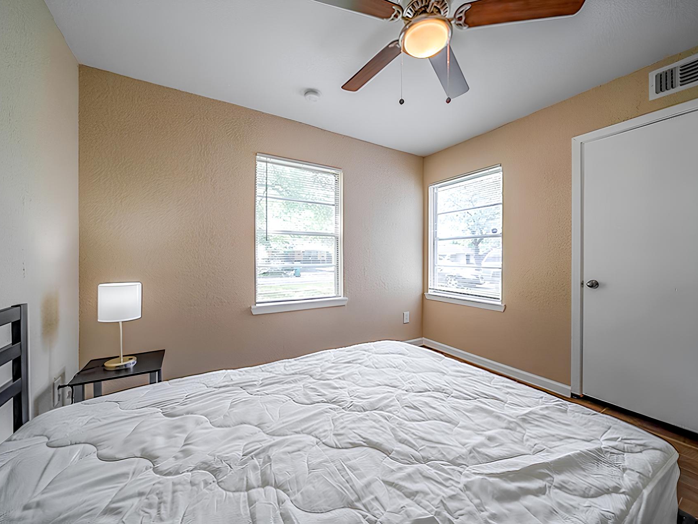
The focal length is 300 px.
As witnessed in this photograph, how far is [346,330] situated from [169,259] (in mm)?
1898

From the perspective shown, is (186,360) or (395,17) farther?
(186,360)

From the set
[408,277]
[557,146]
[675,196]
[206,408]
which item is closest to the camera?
[206,408]

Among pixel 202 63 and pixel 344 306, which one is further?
pixel 344 306

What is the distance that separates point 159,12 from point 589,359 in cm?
387

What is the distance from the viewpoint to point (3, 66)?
4.09ft

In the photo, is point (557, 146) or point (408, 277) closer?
point (557, 146)

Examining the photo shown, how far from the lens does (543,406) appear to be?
1.26m

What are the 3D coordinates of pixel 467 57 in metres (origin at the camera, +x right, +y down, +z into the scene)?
(0.80, -1.39, 2.08)

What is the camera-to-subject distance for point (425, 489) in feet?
2.66

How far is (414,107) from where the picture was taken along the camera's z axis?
2.77 m

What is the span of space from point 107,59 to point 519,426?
3.19 metres

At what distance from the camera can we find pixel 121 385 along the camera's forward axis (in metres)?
2.32

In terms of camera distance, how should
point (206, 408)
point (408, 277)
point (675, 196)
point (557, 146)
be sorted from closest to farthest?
point (206, 408) → point (675, 196) → point (557, 146) → point (408, 277)

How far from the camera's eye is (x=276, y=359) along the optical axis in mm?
2901

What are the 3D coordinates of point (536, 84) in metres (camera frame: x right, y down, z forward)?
(1.47, -1.39, 2.42)

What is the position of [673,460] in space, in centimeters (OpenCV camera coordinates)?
(103, 63, 99)

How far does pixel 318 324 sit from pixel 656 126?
313cm

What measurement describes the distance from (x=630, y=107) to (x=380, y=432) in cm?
291

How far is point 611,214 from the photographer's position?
241 centimetres

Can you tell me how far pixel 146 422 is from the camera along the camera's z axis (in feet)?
3.58

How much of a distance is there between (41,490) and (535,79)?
133 inches

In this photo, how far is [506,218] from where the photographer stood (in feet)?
10.3
